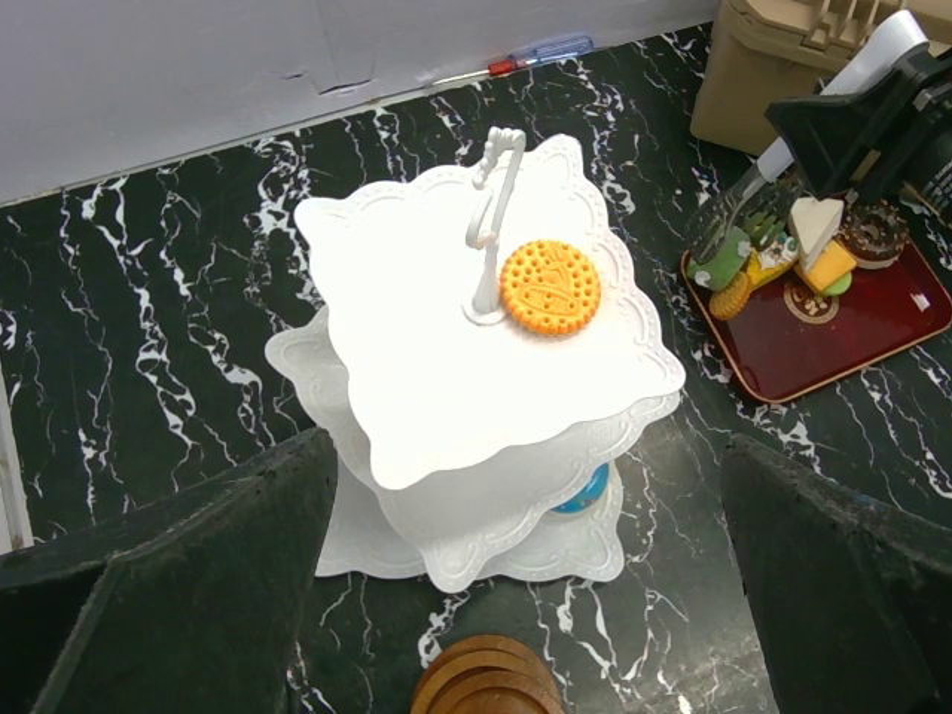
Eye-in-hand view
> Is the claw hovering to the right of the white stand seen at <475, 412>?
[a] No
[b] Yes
b
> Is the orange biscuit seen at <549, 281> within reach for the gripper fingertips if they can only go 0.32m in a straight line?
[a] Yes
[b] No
a
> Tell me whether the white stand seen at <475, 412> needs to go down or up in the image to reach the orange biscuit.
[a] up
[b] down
a
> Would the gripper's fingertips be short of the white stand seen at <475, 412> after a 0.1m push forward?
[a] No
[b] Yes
a
